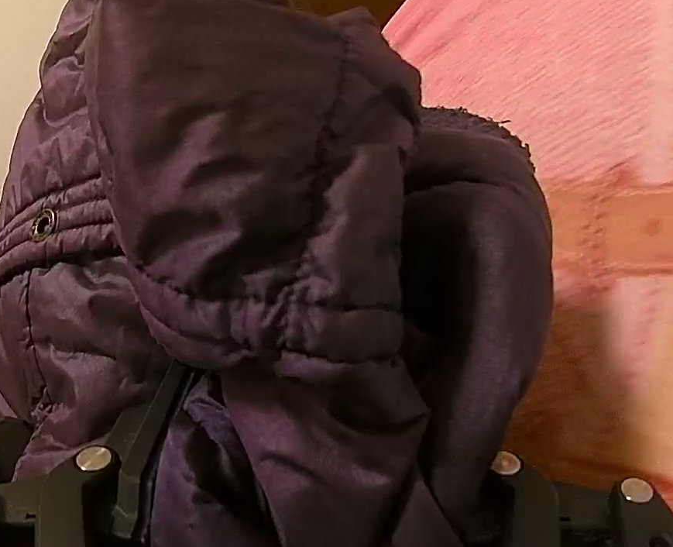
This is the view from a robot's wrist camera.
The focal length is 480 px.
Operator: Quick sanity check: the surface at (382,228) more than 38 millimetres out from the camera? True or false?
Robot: true
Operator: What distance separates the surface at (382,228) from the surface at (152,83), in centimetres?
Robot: Straight line: 4.3 centimetres.
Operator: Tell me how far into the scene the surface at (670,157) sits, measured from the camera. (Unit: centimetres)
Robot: 14.9 centimetres or so.
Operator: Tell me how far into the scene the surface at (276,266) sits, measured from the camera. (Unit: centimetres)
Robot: Maybe 7.2 centimetres.
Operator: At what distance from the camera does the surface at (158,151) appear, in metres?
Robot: I'd estimate 0.069 metres.
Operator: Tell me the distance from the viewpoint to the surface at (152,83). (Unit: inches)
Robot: 2.7 inches or so.
